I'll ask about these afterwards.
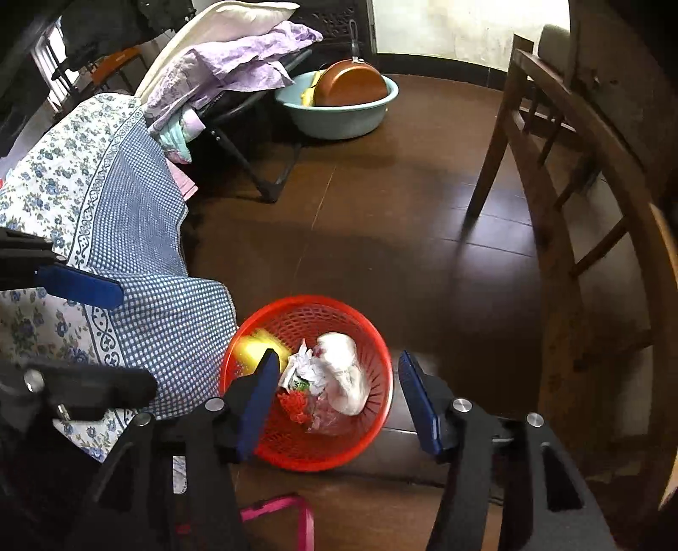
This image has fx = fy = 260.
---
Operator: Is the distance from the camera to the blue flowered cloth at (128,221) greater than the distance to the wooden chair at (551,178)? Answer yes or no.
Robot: Yes.
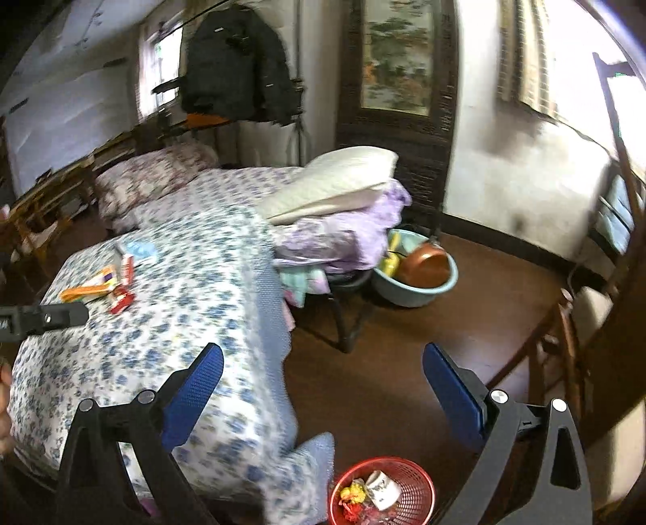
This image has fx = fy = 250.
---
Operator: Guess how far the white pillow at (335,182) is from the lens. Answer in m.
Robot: 0.566 m.
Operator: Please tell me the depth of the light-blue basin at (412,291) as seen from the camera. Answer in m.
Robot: 0.815 m.
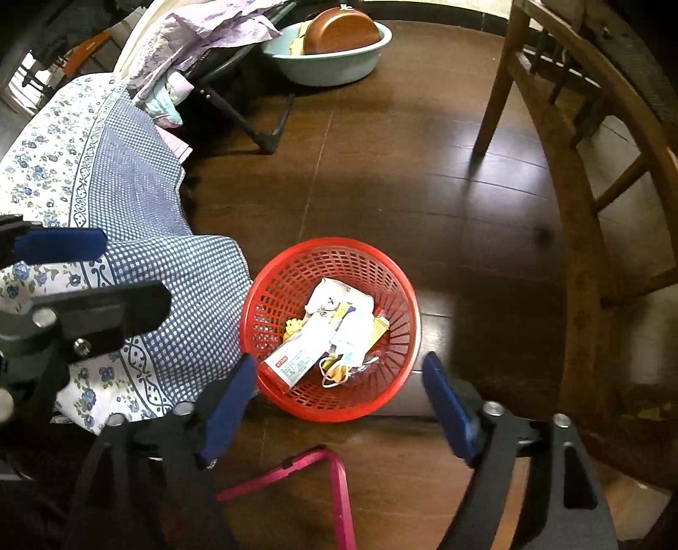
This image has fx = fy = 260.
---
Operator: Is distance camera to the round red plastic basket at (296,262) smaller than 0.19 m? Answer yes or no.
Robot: No.
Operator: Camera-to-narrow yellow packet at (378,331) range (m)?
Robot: 0.341 m.
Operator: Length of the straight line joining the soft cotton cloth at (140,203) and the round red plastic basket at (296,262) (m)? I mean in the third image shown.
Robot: 0.257 m.
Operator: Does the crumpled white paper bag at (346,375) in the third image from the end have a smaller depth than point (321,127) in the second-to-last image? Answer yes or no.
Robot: Yes.
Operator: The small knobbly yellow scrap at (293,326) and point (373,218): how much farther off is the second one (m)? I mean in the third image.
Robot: 0.138 m.
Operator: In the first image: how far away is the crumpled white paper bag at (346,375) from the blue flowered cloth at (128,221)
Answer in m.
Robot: 0.395 m.
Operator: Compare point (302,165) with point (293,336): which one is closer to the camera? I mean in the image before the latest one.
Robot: Point (293,336).
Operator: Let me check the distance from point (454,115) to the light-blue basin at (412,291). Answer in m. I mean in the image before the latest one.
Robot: 0.816 m.
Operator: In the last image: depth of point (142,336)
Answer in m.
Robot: 0.162 m.
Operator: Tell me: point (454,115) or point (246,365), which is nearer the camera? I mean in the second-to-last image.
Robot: Point (246,365).
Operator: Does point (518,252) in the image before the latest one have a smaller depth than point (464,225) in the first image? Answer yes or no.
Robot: No.
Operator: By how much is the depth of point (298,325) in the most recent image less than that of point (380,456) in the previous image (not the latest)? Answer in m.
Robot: 0.166 m.
